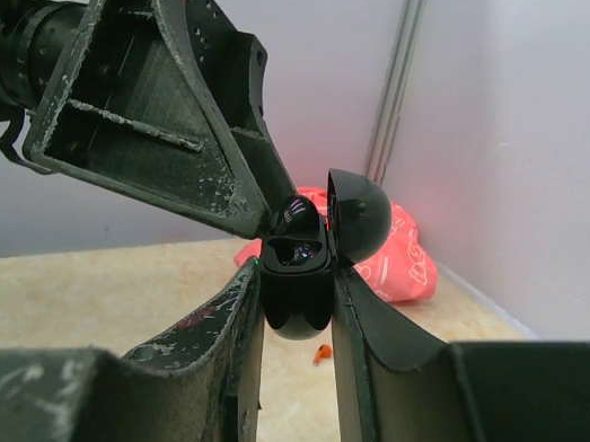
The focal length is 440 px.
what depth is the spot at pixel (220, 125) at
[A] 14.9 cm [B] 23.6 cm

[A]

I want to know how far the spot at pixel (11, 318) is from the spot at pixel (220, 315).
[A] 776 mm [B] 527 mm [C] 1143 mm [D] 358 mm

[B]

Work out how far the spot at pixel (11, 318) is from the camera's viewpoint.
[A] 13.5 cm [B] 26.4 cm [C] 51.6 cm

[C]

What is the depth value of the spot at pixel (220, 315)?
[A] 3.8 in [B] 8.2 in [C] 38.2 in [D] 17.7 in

[A]

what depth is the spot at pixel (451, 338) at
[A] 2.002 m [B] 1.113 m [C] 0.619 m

[C]

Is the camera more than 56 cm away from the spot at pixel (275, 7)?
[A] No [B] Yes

[B]

